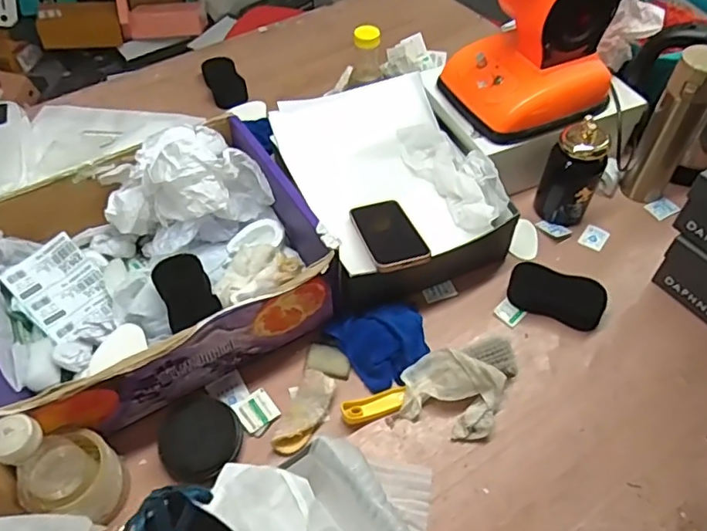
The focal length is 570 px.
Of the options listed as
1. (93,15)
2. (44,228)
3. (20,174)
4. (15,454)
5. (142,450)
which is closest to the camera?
(15,454)

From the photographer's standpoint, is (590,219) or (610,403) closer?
(610,403)

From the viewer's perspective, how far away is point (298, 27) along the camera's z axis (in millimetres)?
1241

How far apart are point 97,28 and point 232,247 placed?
1932 mm

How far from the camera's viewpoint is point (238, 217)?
0.794 meters

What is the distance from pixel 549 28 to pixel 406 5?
0.595 meters

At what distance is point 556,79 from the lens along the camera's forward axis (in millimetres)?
793

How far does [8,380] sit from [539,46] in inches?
30.58

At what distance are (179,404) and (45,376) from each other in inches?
6.31

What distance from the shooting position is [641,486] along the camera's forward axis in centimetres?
63.6

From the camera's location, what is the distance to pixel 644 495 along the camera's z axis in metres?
0.630

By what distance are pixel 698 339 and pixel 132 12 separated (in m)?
2.390

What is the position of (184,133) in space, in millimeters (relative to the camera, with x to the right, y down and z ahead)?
(-235, -184, 791)

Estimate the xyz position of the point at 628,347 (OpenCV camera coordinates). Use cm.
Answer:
(36.2, 10.8, 75.1)

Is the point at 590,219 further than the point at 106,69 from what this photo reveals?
No

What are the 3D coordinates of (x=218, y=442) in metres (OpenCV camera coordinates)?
(-0.153, 0.202, 0.649)

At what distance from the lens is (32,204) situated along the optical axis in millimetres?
789

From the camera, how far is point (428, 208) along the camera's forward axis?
2.657 feet

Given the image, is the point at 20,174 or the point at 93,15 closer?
the point at 20,174

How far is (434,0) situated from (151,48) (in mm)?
1482

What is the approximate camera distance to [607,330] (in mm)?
764

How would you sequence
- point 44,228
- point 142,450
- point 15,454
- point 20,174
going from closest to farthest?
point 15,454, point 142,450, point 44,228, point 20,174

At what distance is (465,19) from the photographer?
1.243m
